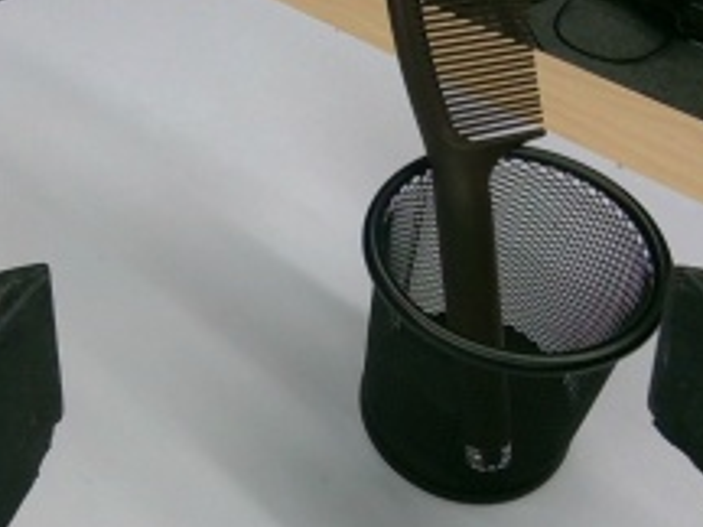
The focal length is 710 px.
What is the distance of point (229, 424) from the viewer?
0.277 meters

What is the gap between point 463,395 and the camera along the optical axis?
0.210 meters

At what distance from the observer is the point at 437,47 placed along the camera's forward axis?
217 mm

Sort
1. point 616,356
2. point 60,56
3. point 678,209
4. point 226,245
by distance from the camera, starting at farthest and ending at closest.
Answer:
point 60,56, point 678,209, point 226,245, point 616,356

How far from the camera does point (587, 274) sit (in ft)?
0.812

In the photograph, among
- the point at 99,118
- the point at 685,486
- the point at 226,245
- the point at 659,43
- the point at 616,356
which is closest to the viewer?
the point at 616,356

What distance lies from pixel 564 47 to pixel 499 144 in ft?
5.018

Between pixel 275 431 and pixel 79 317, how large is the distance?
10.4 cm

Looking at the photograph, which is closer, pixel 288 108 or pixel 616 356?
pixel 616 356

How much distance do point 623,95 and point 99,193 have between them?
33.0 cm

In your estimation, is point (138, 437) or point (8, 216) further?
point (8, 216)

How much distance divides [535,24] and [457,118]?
1.602 m

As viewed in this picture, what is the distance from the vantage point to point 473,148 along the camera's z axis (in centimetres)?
22.6

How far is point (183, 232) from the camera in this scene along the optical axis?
0.342 meters

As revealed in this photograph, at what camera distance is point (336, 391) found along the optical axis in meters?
0.290

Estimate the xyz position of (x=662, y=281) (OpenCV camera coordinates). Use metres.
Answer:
(0.087, 0.005, 0.207)

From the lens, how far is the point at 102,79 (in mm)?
420

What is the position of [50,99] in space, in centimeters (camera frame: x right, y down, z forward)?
(-18.0, -9.8, 40.7)

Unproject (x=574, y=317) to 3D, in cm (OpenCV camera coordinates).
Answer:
(8.0, 1.9, 26.4)

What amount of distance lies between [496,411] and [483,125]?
0.088 meters

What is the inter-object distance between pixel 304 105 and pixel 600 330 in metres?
0.231

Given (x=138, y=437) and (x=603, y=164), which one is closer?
(x=138, y=437)

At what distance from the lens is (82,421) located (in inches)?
10.79
